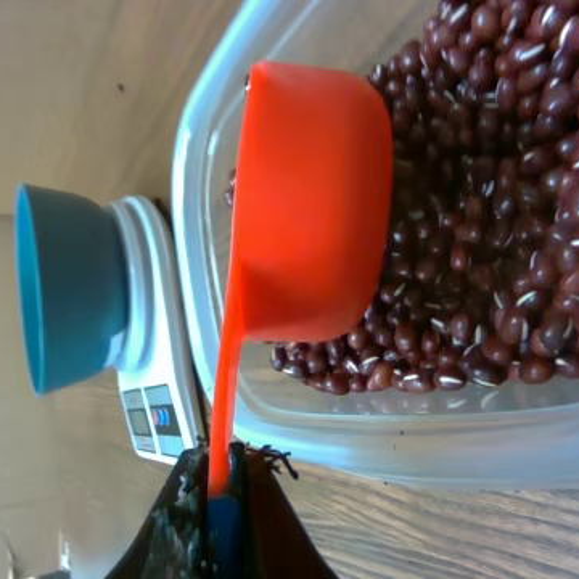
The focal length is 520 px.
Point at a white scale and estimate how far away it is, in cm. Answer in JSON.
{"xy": [153, 361], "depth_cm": 39.5}
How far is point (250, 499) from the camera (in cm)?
7.3
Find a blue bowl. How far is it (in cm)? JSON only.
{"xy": [71, 266], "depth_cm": 34.9}
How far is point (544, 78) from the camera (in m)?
0.105
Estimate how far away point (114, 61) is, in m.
0.541
